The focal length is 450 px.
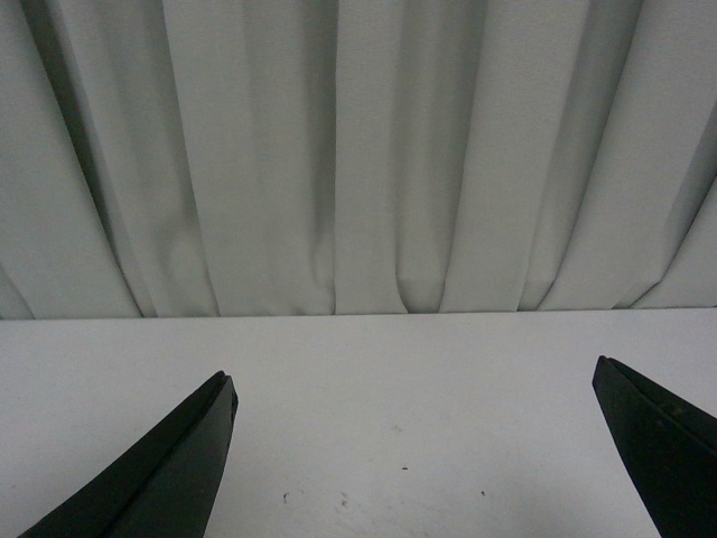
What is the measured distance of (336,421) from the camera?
0.422 metres

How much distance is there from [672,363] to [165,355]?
56.3 cm

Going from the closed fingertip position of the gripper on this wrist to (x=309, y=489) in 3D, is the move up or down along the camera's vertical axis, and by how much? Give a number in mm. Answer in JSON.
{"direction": "down", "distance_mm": 153}

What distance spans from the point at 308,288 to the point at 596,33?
38.2cm

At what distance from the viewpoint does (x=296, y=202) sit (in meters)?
0.465

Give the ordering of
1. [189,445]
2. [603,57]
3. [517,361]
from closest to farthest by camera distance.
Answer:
[189,445], [603,57], [517,361]

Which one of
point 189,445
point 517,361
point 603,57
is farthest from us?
point 517,361

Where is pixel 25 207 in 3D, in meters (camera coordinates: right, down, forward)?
(-0.355, -0.071, 0.470)

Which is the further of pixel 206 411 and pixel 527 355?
pixel 527 355

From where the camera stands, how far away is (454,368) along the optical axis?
0.483 meters

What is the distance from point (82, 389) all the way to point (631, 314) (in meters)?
0.644

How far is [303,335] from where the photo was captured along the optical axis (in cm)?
53.2

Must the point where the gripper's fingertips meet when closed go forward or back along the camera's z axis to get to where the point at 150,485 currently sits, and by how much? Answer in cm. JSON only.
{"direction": "back", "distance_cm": 3.2}

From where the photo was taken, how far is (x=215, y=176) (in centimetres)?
44.2

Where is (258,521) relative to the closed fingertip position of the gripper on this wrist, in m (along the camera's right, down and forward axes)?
(-0.085, 0.167, 0.239)

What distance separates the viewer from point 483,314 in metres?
0.563

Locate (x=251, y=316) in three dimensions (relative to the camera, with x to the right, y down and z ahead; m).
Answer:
(-0.135, 0.053, 0.563)

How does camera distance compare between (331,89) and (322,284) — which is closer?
(331,89)

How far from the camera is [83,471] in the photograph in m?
0.383

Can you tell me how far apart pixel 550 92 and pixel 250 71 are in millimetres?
267

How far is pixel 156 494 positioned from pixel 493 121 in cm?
41.4

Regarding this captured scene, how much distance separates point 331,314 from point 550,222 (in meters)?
0.279

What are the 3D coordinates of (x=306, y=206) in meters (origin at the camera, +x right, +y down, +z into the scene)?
(-0.055, -0.071, 0.469)

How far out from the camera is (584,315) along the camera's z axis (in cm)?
55.9

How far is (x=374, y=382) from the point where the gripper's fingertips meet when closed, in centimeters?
37.7

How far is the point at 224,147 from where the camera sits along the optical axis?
16.72 inches
